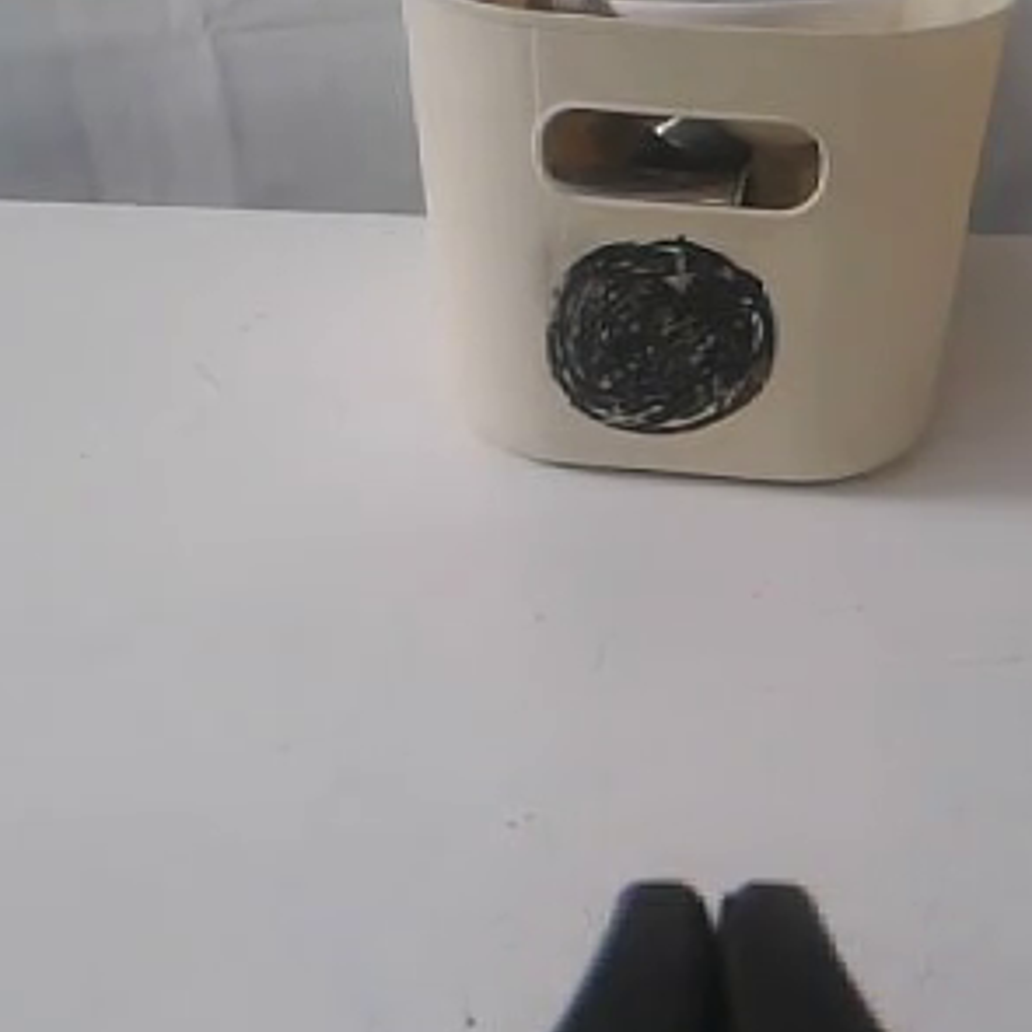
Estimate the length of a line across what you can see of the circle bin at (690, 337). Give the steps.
Real size ≈ 18.6 cm
Edges: (420, 140), (975, 176)
Size in the image = √((975 - 420)² + (176 - 140)²) = 556 px
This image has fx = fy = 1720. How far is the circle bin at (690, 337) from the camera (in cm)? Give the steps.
Depth = focal length · real size / size in the image = 1720 · 18.6 / 556 = 57.5 cm
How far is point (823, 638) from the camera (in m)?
0.517
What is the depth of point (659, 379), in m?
0.581
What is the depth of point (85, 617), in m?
0.518
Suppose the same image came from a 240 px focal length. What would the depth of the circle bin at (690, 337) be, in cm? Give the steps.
Depth = focal length · real size / size in the image = 240 · 18.6 / 556 = 8.0 cm
